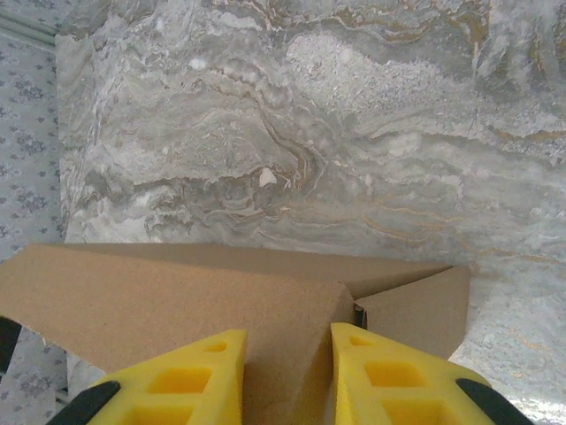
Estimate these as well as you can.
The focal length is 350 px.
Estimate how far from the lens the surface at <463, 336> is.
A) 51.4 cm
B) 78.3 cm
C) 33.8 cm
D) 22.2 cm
D)
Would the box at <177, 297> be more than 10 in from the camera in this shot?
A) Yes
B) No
B)
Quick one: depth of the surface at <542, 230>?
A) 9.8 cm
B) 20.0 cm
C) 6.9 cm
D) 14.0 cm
B)
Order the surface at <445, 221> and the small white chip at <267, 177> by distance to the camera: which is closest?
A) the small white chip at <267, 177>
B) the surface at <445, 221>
B)
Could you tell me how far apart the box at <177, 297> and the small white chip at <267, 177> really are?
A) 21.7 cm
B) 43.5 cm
A)
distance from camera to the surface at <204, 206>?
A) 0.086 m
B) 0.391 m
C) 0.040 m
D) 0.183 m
B)
